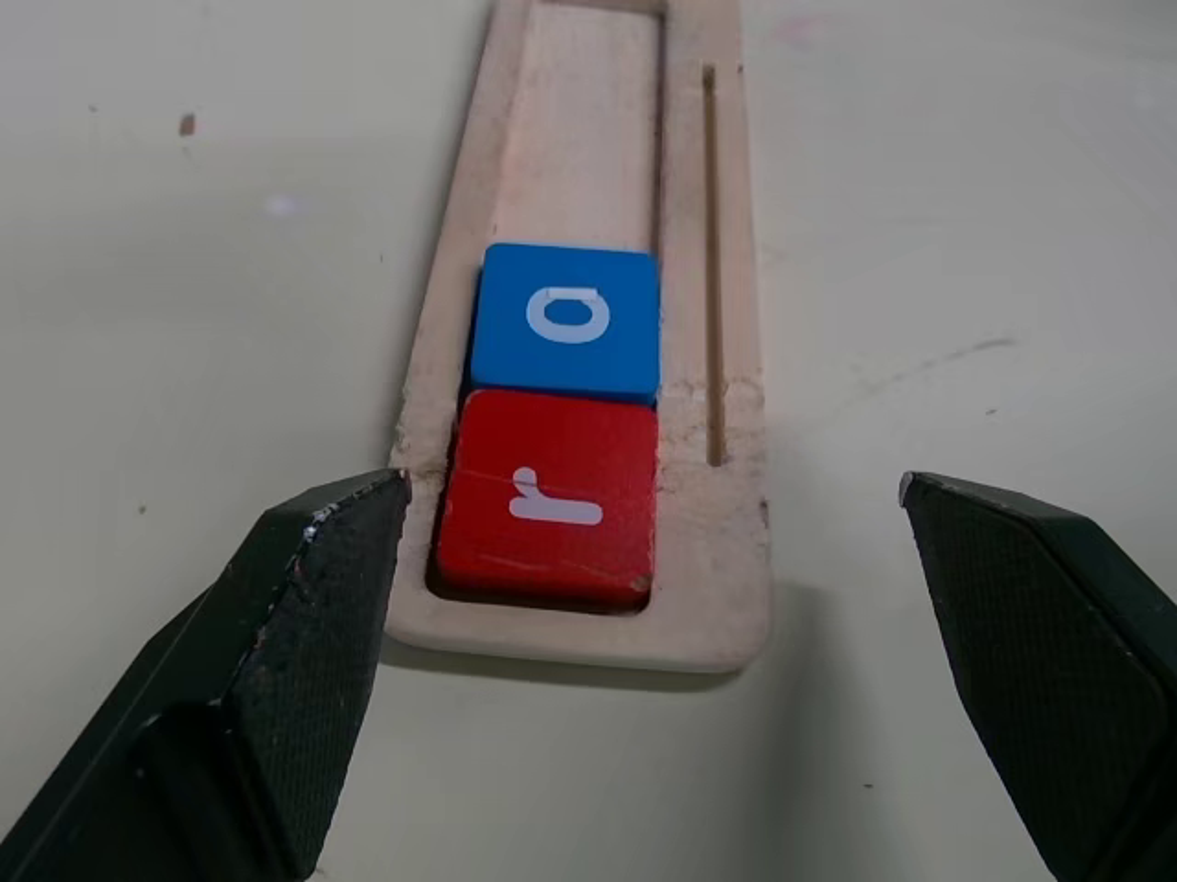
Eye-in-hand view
**Question:** The blue block at x=565, y=322 width, in metres? Leave out the unit.
**Answer:** 0.031

**Question:** What does the red block at x=548, y=500 measure across, in metres? Leave out the unit.
**Answer:** 0.030

**Question:** Depth reading at the red block at x=548, y=500, in metres? Leave out the unit.
**Answer:** 0.107

